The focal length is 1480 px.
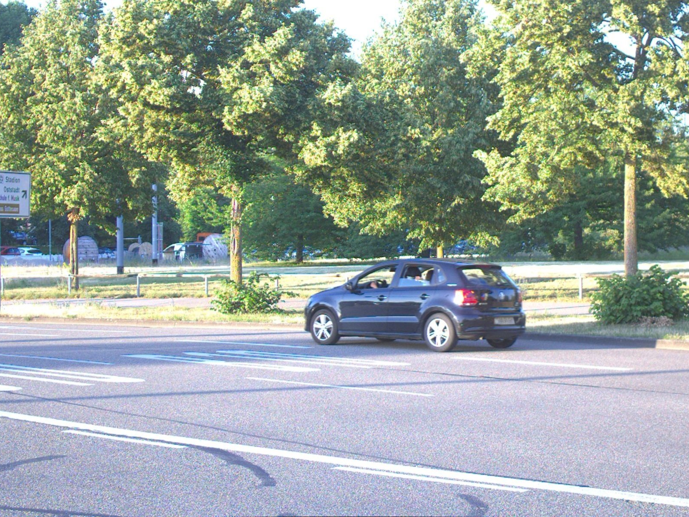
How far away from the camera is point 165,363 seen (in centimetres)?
1997

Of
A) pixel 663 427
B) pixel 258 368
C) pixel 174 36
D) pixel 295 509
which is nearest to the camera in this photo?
pixel 295 509

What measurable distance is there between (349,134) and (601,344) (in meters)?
9.79

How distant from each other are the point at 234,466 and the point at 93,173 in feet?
114

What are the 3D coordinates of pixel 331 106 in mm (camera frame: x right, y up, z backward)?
(-291, 3311, -32367)

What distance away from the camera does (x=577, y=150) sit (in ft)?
91.9

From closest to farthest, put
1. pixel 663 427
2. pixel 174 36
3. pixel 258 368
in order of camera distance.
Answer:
pixel 663 427
pixel 258 368
pixel 174 36

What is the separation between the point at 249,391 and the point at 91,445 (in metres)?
4.60

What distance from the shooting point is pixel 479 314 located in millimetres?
21919

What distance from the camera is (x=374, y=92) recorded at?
38.6m

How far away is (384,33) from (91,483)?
31.7 metres

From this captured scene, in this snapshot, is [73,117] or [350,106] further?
[73,117]

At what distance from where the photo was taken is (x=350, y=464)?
34.6 feet

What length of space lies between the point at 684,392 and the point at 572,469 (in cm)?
617

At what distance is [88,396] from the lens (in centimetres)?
1525

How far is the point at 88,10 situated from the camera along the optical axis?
44864mm

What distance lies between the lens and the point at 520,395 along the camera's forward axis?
1576cm

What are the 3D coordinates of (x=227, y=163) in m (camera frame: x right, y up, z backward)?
(-2.67, 2.16, -33.62)

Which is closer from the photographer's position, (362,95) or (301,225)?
(362,95)

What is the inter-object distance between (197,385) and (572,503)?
8159 millimetres

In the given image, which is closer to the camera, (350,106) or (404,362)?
(404,362)

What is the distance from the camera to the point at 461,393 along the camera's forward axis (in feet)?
51.7

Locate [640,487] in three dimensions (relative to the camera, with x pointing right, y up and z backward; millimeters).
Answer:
(1943, -1493, -9671)
